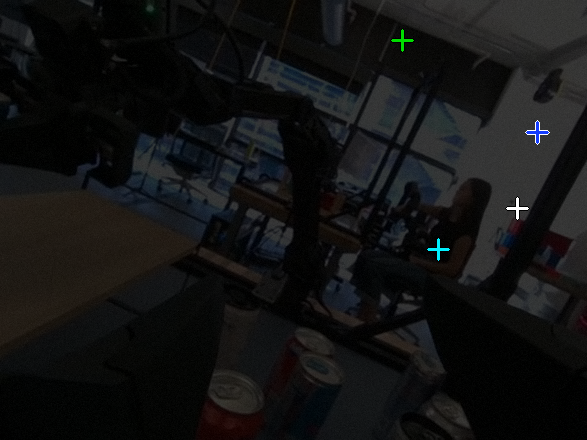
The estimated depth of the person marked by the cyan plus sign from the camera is 8.4 ft.
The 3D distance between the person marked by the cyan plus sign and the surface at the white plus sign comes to 8.6 ft.
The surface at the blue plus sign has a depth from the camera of 14.8 ft.
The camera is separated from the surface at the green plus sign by 15.6 ft.
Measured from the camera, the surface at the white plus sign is 15.0 ft away.
